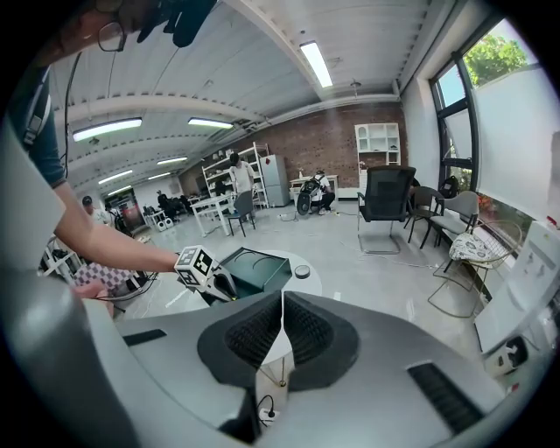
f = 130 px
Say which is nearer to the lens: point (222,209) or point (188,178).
Point (222,209)

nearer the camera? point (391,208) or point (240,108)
Point (391,208)

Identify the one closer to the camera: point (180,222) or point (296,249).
Point (296,249)

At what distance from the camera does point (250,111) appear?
4.47m

